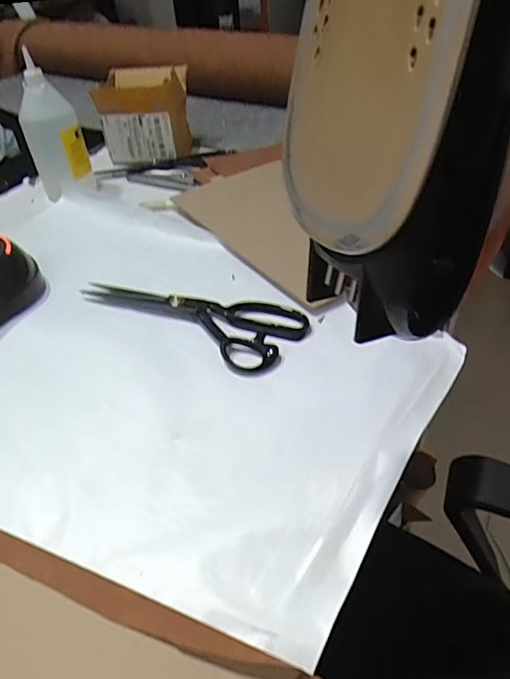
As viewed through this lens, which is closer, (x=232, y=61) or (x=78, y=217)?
(x=78, y=217)

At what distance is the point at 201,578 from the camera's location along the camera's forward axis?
0.326 m

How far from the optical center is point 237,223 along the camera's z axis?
0.599 m

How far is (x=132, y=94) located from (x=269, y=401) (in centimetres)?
60.1

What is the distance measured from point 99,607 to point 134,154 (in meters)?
0.716

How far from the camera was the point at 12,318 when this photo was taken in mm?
553

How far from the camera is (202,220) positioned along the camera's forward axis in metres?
0.655

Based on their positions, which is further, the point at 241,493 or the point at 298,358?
the point at 298,358

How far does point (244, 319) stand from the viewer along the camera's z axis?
51.0 cm

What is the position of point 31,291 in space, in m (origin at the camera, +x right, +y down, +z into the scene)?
(-0.255, -0.055, 0.574)

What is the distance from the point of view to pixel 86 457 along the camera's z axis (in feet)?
1.349

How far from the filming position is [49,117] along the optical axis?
697 mm

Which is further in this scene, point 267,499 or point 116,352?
point 116,352

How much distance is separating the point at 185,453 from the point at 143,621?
127 mm

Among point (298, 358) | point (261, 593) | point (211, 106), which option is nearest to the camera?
point (261, 593)

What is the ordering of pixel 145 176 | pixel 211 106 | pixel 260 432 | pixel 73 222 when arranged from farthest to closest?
1. pixel 211 106
2. pixel 145 176
3. pixel 73 222
4. pixel 260 432

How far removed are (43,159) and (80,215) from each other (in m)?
0.115

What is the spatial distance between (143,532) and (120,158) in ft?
2.242

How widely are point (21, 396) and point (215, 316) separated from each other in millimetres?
198

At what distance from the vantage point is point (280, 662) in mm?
286

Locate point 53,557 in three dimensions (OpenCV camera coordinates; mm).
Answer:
(-137, 148, 342)

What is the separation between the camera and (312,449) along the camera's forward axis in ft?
1.274

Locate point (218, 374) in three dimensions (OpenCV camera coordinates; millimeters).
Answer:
(-34, 32, 462)
